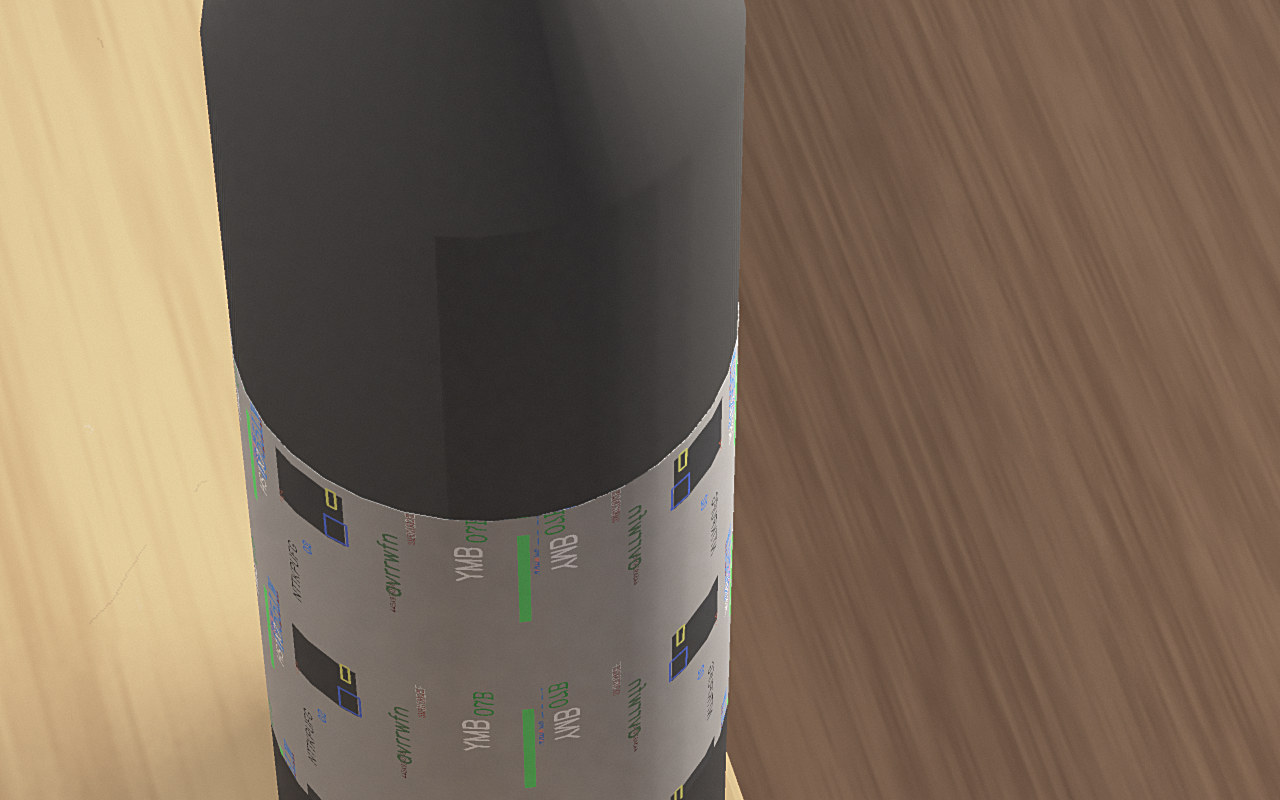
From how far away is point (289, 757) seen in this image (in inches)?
38.63

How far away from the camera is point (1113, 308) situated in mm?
2121

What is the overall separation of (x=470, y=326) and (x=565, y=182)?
3.4 cm

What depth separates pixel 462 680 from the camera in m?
0.92

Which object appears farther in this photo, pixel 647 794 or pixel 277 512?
pixel 647 794

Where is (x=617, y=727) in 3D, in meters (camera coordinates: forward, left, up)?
(0.942, 0.004, -0.059)

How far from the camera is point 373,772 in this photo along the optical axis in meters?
0.95

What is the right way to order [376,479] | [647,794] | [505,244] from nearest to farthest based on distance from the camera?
1. [505,244]
2. [376,479]
3. [647,794]

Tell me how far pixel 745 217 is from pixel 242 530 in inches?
43.08

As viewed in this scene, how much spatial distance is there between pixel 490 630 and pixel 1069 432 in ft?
3.92

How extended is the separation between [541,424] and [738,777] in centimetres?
113.9

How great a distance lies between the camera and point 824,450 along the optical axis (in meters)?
2.08

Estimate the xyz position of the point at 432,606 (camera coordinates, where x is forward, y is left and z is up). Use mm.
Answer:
(901, 36, -36)

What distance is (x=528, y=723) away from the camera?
3.051 feet

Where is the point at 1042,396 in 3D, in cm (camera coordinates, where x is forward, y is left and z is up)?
(209.4, -16.1, 0.1)

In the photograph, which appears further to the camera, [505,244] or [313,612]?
[313,612]

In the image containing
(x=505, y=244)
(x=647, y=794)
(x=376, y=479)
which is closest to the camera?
(x=505, y=244)

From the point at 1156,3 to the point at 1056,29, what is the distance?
0.149 ft

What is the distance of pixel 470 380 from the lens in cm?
84.6

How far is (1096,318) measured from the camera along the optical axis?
6.948 feet

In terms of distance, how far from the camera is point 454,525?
880 millimetres

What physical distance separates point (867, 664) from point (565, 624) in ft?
3.67
